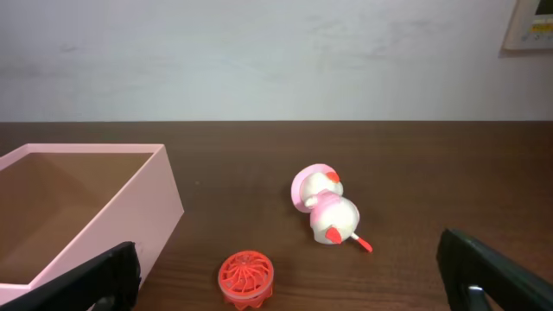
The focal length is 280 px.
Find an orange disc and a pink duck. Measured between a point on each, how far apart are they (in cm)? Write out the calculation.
Orange disc: pixel (246, 276), depth ≈ 25.5 cm
Pink duck: pixel (324, 207), depth ≈ 30.2 cm
Difference in the image plane ≈ 9.6 cm
Depth difference = 30.2 - 25.5 = 4.7 cm
Straight-line distance = √(difference in the image plane² + depth difference²) = √(9.6² + 4.7²) = 10.7 cm
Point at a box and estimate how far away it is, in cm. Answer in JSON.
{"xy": [121, 215], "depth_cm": 25.3}
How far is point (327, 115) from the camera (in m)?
0.615
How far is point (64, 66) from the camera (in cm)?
63.3
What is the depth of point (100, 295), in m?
0.074
